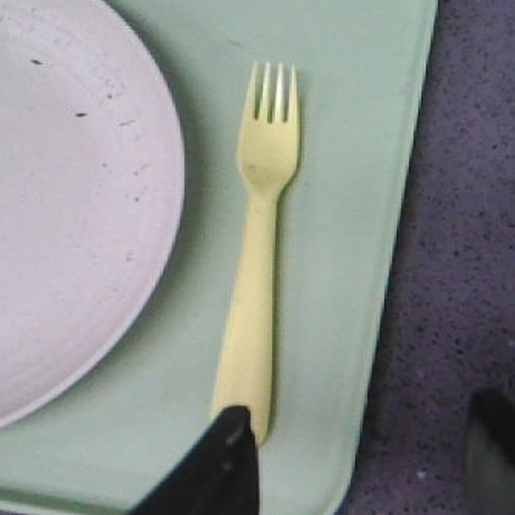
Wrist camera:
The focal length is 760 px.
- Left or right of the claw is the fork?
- Left
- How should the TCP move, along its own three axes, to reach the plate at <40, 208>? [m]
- Left by 0.130 m, down by 0.021 m, forward by 0.191 m
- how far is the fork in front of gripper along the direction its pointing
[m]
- 0.217 m
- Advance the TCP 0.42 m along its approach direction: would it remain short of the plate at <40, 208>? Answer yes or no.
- No
